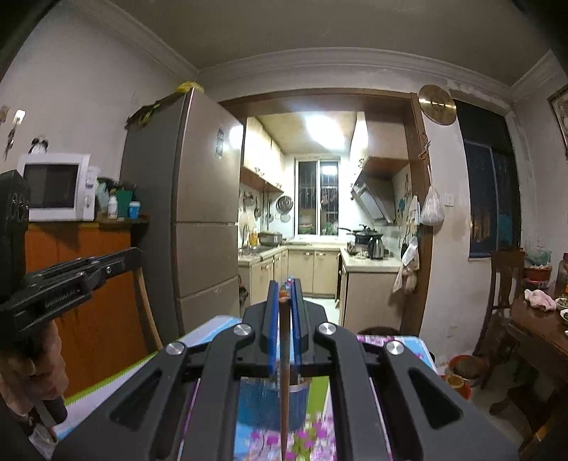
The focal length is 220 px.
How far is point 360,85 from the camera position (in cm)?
129.5

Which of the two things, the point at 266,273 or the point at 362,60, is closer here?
the point at 362,60

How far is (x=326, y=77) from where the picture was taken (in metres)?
1.347

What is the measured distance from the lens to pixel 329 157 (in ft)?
11.615

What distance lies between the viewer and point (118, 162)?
1.038m

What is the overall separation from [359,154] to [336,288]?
189.7cm

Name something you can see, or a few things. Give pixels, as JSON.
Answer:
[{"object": "floral tablecloth", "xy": [417, 348]}]

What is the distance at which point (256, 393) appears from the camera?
0.922 ft

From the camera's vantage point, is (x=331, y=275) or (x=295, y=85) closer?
(x=295, y=85)

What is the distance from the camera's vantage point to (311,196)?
3680 mm

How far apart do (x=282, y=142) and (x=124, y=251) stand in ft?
10.609

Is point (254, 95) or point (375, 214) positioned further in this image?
point (375, 214)

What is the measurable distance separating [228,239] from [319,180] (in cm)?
269.6

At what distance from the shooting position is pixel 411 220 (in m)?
1.394

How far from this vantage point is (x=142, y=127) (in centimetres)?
98.8

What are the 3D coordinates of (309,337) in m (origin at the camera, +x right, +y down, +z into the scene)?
(0.009, 0.040, 0.078)

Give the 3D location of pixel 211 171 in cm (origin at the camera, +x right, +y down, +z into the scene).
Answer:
(-40.2, -34.2, 109.4)

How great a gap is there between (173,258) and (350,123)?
241.9cm
